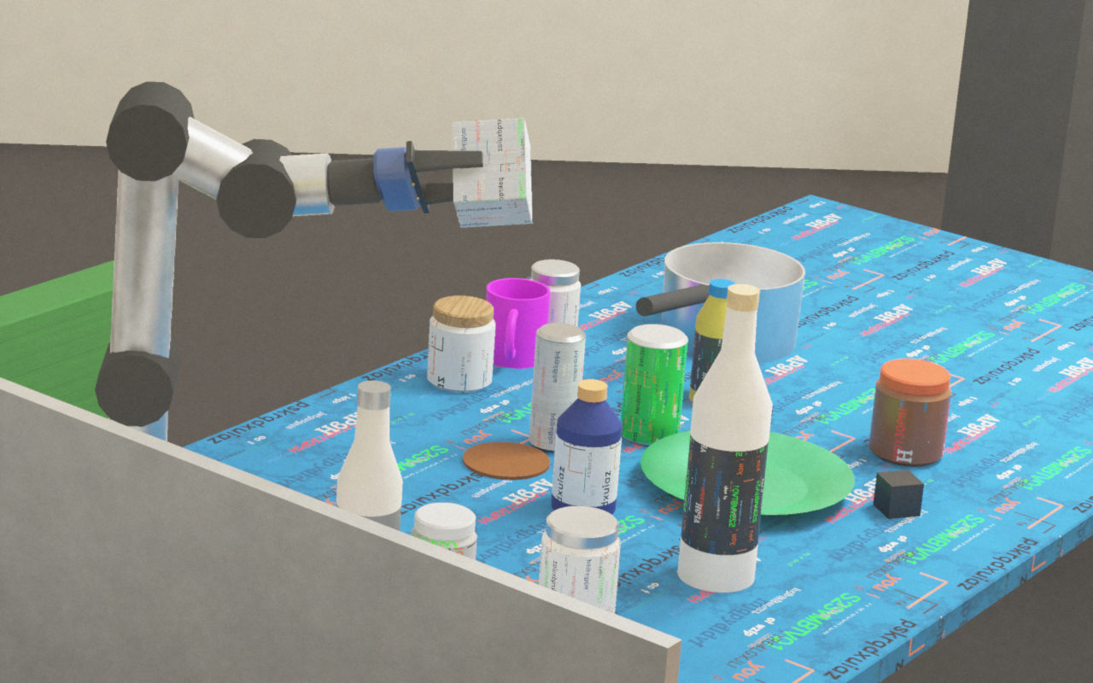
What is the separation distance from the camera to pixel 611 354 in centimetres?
325.2

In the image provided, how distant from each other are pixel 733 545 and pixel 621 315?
30.35 inches

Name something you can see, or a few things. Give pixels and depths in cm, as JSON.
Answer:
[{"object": "jar", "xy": [910, 412], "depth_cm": 296.3}]

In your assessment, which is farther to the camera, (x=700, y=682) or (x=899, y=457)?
(x=899, y=457)

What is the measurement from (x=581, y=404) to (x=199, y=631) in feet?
1.59

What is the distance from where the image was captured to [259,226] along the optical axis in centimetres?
264.0

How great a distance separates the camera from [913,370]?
9.806ft

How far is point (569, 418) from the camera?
9.134 feet

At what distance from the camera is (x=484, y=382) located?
10.201 feet

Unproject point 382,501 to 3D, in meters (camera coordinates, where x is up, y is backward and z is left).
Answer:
(-0.147, -2.502, 0.150)

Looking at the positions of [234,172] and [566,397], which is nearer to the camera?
[234,172]

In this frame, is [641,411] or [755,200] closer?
[641,411]

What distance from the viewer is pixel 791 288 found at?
10.647ft

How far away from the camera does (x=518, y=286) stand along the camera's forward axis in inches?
127.08

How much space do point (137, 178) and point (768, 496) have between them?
75.5 cm

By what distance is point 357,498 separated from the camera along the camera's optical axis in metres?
2.50

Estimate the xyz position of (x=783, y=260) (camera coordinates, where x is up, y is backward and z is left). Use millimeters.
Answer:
(99, -3345, -290)

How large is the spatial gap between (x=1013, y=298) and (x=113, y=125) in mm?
1401
